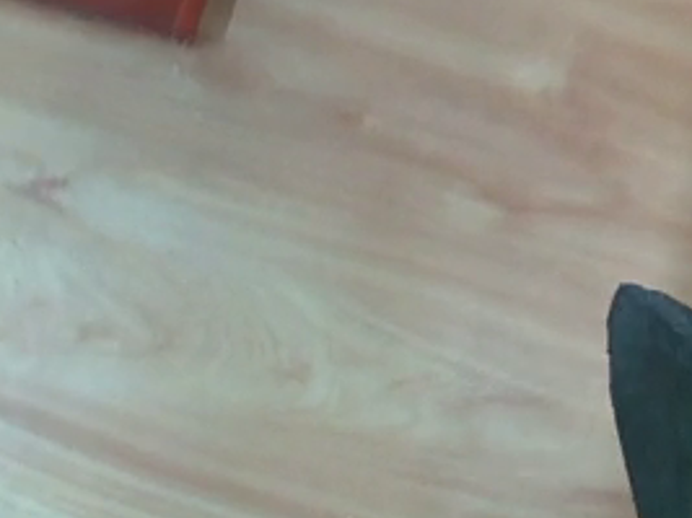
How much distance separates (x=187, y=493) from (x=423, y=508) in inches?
3.18

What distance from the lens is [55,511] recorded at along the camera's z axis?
0.39 m

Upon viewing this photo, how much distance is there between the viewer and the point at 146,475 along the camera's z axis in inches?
15.25

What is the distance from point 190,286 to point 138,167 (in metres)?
0.05

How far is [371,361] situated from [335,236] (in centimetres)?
4.4

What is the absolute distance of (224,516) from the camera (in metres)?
0.39

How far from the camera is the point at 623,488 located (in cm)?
38.7

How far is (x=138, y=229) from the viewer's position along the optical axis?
387 mm

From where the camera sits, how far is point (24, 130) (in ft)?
1.27

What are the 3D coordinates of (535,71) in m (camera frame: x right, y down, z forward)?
(0.065, -0.066, 0.387)

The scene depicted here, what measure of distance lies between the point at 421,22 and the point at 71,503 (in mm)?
207

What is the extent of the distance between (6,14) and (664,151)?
0.775 feet

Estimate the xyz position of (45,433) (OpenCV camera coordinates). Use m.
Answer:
(-0.105, 0.061, 0.387)

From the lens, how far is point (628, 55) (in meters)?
0.39

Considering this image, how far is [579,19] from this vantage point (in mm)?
387

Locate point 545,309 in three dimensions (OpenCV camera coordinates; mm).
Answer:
(67, 17, 387)

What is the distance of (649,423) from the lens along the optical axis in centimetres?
13.6

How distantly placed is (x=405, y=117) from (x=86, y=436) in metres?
0.16
